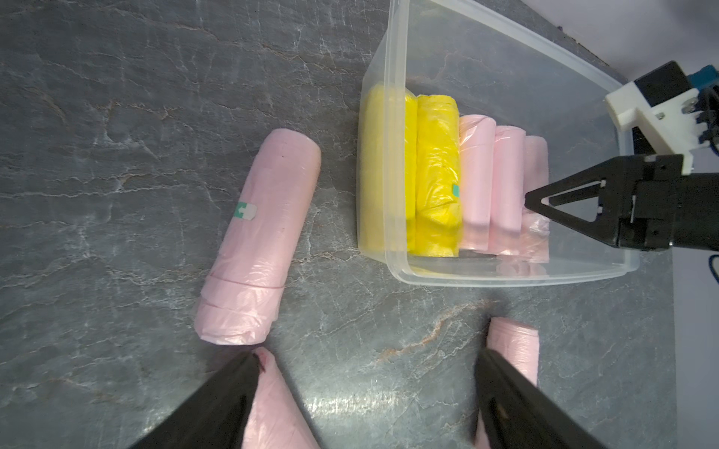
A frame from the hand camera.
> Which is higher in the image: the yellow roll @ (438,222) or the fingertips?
the yellow roll @ (438,222)
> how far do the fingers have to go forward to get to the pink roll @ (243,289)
6.2 cm
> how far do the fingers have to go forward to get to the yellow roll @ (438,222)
13.4 cm
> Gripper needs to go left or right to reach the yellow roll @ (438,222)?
right
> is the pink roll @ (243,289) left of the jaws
yes
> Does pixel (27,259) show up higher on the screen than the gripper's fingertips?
yes
